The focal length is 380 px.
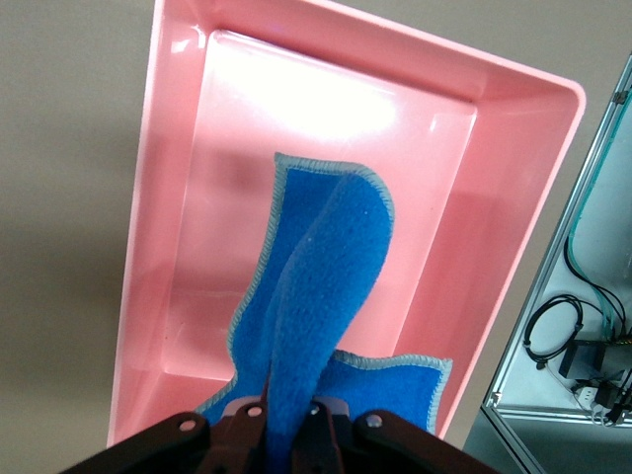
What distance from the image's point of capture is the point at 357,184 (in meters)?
0.137

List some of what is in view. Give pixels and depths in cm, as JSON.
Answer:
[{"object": "pink bin", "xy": [494, 197], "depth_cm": 28.0}, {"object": "cloth", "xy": [321, 286], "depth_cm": 12.1}]

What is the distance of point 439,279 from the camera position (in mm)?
329

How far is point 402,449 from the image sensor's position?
0.096 metres

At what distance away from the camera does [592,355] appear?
49.18 inches

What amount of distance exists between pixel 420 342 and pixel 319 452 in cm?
27.3

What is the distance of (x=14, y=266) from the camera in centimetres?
30.9

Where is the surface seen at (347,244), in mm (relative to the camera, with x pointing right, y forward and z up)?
(9, 124, -2)

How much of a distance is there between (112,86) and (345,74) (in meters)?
0.172

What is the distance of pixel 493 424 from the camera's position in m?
1.208

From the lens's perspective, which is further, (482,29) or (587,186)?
(587,186)

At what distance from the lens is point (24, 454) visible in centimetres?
36.9

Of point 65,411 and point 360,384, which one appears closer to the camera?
point 360,384

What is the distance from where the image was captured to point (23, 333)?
328 millimetres

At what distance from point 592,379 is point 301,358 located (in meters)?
1.560

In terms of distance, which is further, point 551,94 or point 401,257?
point 401,257

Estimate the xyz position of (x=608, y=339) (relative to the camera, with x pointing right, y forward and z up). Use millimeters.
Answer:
(976, 1271, -338)

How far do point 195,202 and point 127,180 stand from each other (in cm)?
5.3
